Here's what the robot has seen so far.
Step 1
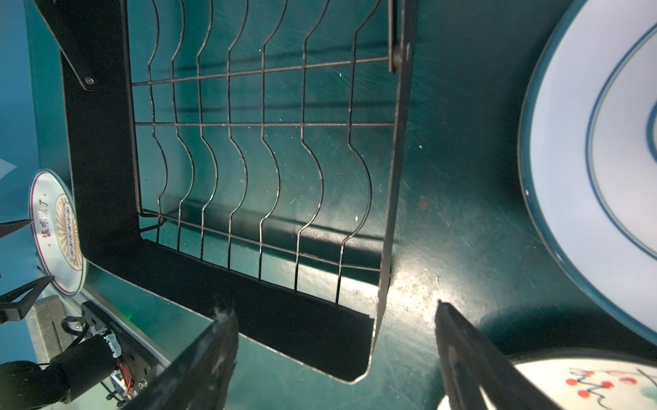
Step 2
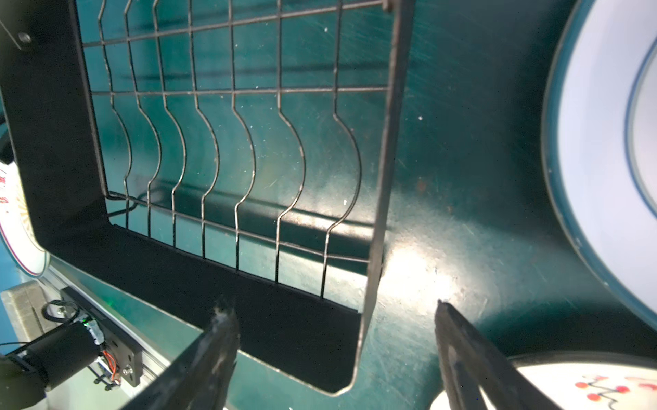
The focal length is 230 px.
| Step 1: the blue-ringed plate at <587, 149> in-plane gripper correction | Right: 0.14 meters and up: 0.05 meters |
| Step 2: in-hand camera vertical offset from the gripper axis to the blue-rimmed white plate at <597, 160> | Up: 0.05 meters |
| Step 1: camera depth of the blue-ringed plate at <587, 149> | 0.12 meters |
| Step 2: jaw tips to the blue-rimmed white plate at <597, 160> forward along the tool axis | 0.03 meters |
